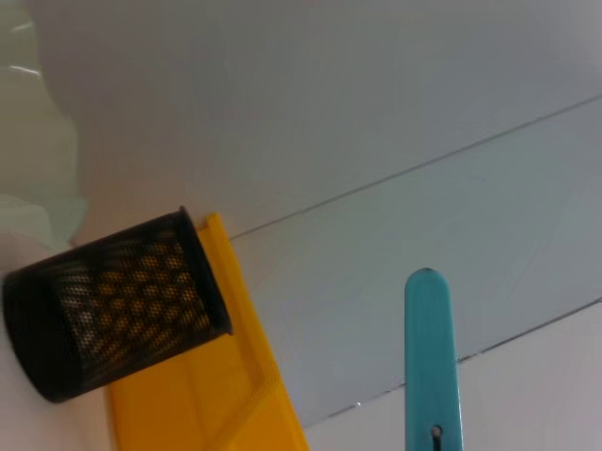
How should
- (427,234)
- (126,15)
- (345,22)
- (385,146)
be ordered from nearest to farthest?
1. (126,15)
2. (345,22)
3. (385,146)
4. (427,234)

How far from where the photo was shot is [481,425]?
786mm

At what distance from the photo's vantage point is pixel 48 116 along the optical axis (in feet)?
1.071

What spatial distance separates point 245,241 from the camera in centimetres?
54.8

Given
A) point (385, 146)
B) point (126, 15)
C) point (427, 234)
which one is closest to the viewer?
point (126, 15)

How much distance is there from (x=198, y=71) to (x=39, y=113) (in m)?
0.129

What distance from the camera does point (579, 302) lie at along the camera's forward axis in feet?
2.793

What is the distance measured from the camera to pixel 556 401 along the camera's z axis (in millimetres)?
787

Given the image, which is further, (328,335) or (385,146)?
(328,335)

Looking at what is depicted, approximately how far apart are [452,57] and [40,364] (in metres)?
0.389

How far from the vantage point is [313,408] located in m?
0.808

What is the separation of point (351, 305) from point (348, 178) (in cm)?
19.5

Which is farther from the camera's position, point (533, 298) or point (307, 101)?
point (533, 298)

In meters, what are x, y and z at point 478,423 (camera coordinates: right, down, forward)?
(0.250, 0.268, 0.788)

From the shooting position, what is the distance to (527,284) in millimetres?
769

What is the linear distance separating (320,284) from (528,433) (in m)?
0.380

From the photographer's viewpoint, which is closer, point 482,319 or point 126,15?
point 126,15

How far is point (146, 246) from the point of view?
31.2cm

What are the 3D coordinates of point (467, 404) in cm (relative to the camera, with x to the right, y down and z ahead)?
(24.2, 24.8, 80.7)

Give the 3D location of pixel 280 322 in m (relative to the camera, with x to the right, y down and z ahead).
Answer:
(-0.016, 0.109, 0.652)

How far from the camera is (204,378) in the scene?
408 millimetres

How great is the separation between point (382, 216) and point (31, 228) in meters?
0.412

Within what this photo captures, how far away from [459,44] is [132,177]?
0.290 meters
